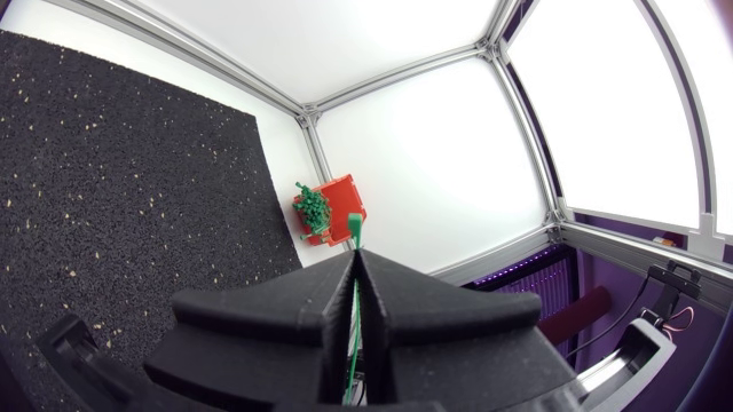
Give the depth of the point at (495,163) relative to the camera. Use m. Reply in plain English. The point at (495,163) sits 0.815 meters from the camera.
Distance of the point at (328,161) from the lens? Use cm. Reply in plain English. The distance from the camera to the point at (328,161) is 93.8 centimeters.
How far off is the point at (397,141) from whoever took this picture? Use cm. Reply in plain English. Measured from the camera, the point at (397,141) is 88.5 centimeters away.
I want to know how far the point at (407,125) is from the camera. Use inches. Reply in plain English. In this image, the depth of the point at (407,125) is roughly 34.5 inches.
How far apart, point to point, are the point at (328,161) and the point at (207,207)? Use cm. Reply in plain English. distance from the point at (328,161) to the point at (207,207) is roughly 62.9 centimeters
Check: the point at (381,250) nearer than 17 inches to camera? no
